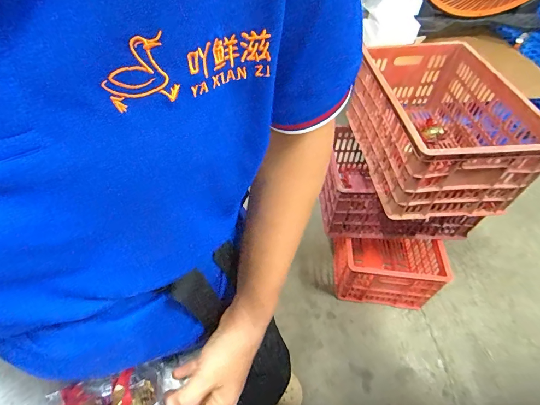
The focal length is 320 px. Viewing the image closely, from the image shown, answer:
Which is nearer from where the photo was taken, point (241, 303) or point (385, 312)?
point (241, 303)

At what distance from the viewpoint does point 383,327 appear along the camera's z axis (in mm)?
1156

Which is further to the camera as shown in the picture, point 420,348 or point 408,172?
point 420,348

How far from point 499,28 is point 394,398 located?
1.740 meters

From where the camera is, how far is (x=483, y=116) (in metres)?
0.892

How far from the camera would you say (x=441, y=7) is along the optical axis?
63.00 inches

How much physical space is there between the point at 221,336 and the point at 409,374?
970mm

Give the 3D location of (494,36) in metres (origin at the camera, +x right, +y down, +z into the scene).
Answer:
(1.090, -0.826, 1.660)

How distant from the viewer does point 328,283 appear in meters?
1.230

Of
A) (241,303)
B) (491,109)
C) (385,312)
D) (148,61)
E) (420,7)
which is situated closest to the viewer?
(148,61)

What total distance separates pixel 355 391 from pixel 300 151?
96.4 centimetres

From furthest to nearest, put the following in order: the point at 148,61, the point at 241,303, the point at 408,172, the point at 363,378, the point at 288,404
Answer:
1. the point at 363,378
2. the point at 288,404
3. the point at 408,172
4. the point at 241,303
5. the point at 148,61

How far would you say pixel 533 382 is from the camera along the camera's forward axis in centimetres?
111.0

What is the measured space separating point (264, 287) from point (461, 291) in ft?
3.792

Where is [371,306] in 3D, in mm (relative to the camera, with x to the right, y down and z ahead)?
(342, 357, 1191)

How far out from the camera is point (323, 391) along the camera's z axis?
103.8 cm

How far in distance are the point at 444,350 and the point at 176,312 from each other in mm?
1088

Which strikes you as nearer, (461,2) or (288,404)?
(288,404)

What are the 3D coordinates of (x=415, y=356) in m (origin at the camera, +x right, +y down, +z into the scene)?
(0.445, 0.478, 1.103)

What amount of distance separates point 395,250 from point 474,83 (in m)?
0.646

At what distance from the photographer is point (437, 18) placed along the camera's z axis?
5.363ft

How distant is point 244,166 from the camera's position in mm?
229

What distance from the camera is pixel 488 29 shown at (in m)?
1.663
